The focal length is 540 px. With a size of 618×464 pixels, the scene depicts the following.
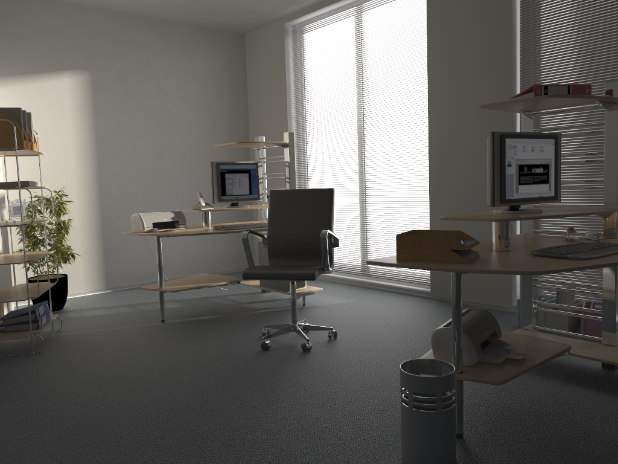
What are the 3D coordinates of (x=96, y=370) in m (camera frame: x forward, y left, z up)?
(3.24, 1.28, -0.84)

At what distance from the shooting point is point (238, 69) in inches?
265

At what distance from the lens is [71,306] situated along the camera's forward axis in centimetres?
511

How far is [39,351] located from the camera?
3640 millimetres

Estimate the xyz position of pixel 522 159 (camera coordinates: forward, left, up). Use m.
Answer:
(2.76, -1.10, 0.37)

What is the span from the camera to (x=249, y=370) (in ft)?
10.3

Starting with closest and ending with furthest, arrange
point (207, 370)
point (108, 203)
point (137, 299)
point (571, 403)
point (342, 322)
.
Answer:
point (571, 403)
point (207, 370)
point (342, 322)
point (137, 299)
point (108, 203)

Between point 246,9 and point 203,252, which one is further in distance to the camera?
point 203,252

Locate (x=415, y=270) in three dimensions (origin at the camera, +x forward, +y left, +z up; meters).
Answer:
(5.11, -1.02, -0.37)

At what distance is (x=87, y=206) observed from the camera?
221 inches

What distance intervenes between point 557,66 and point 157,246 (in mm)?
3347

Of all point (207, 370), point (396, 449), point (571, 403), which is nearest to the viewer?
point (396, 449)

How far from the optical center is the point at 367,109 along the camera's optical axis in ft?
18.2

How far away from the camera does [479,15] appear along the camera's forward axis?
431cm

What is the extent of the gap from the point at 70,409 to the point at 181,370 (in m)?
0.68

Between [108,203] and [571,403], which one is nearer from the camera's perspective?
[571,403]

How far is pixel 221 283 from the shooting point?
4499 mm

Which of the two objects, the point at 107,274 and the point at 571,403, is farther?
the point at 107,274

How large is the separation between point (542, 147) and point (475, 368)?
1.28 m

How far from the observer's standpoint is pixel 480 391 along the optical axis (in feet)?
8.92

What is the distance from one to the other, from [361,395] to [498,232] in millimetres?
1057

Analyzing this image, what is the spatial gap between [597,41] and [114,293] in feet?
16.1

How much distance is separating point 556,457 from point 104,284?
4867mm
